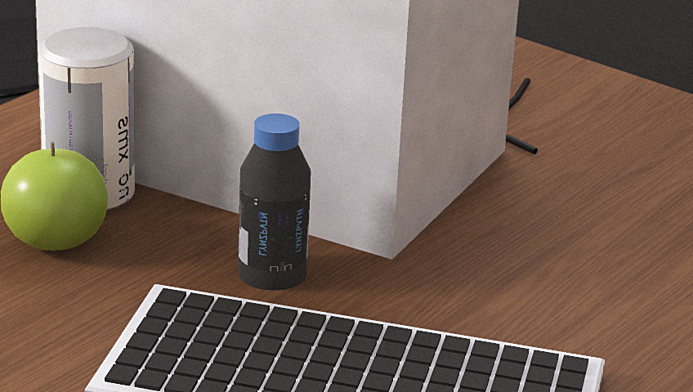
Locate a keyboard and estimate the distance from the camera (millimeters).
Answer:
[316,354], 1155 millimeters

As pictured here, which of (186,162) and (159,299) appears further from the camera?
(186,162)

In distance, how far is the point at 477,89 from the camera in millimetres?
1365

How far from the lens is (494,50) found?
1375mm

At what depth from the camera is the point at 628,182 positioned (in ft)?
4.652

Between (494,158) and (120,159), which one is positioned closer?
(120,159)

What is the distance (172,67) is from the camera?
1320mm

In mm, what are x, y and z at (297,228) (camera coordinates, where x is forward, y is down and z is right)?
(1238, 22, -33)

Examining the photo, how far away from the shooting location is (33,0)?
9.147 feet

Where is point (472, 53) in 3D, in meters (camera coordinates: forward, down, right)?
(1.336, -0.103, 0.091)

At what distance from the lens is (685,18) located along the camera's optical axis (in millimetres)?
1761

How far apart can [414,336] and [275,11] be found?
9.76 inches

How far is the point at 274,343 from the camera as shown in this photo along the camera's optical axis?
1.164 meters

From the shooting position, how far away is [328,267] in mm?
1284

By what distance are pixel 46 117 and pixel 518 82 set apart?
44.7cm

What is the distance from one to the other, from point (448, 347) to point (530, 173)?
0.950ft

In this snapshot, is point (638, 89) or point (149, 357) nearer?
point (149, 357)

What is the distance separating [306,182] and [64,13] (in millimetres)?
247
